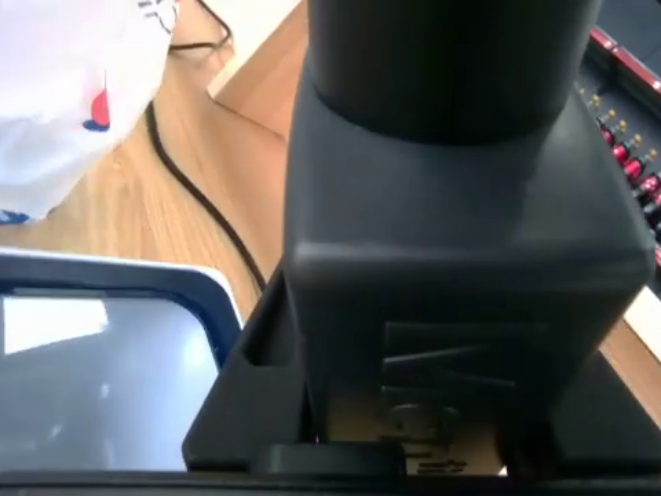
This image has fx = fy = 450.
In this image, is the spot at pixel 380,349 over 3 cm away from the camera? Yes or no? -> Yes.
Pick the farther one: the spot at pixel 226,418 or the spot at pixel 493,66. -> The spot at pixel 226,418.
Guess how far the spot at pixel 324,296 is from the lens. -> Approximately 4.9 cm.
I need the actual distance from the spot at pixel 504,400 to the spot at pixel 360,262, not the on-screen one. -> Approximately 3.7 cm.
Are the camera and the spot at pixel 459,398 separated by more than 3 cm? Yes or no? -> Yes.
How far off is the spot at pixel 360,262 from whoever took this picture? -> Approximately 4.7 cm.
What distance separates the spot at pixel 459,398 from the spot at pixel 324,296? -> Approximately 3.1 cm.
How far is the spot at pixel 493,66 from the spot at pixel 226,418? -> Approximately 6.3 cm.
